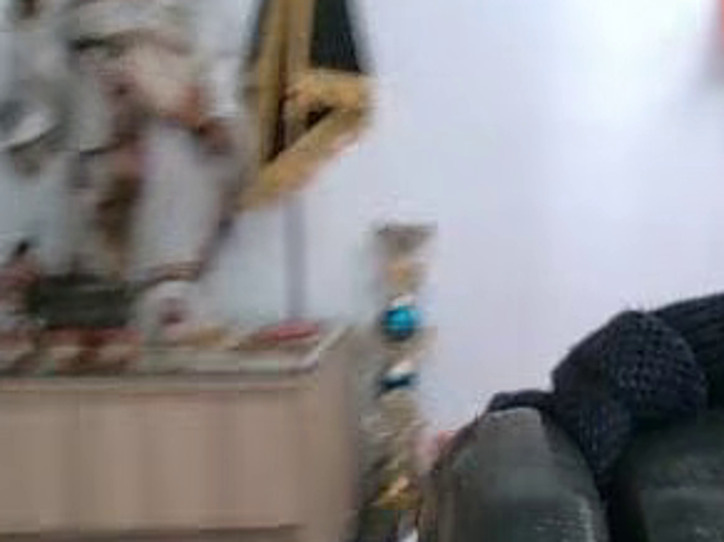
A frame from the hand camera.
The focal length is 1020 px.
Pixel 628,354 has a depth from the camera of 92 mm.
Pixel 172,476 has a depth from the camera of 1075 mm.
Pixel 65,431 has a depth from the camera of 1079 mm.
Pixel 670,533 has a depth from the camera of 69 mm.
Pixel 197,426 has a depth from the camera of 1070 mm.
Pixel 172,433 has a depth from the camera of 1073 mm.
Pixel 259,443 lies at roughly 1067 mm from the camera.
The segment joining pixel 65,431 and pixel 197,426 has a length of 134 mm.
